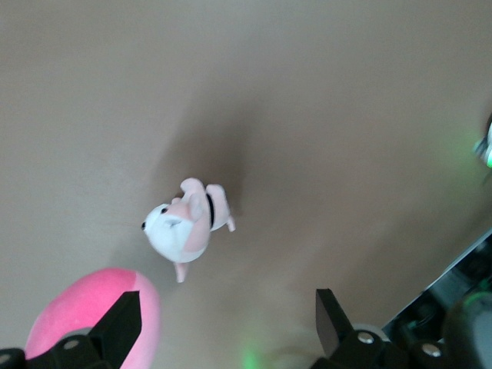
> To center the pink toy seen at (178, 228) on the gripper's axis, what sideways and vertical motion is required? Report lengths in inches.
left: 3.8 in; down: 1.8 in
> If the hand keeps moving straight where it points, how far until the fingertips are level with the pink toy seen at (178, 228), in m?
0.311 m
